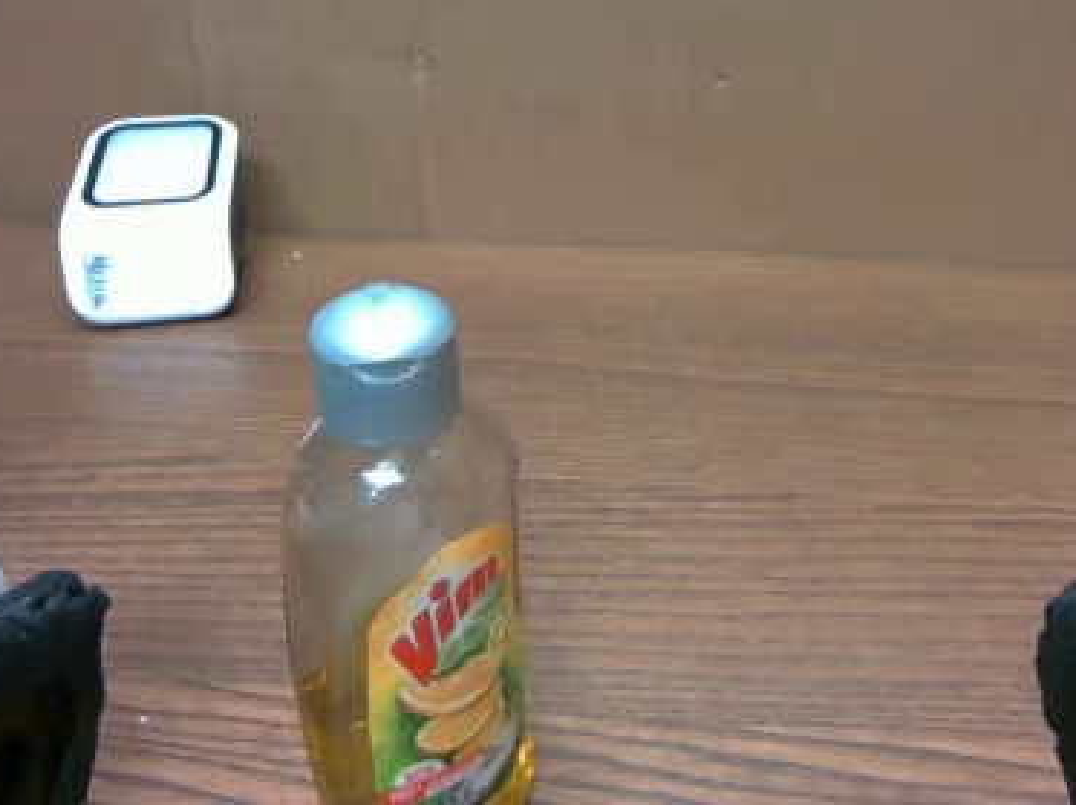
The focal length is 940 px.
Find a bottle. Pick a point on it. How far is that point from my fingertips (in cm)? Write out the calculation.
Where the fingertips would meet: pixel (592, 624), depth ≈ 9.5 cm
Bottle: pixel (402, 558), depth ≈ 20.6 cm
Forward = object depth - fingertip depth = 20.6 - 9.5 = 11.1 cm
Right of the fingertips ≈ -4.2 cm
Down from the fingertips ≈ 2.6 cm
Total distance = √(forward² + right² + down²) = √(11.1² + (-4.2)² + 2.6²) = 12.1 cm
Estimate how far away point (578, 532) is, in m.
0.376
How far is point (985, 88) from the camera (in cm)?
56.1
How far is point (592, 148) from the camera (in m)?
0.607
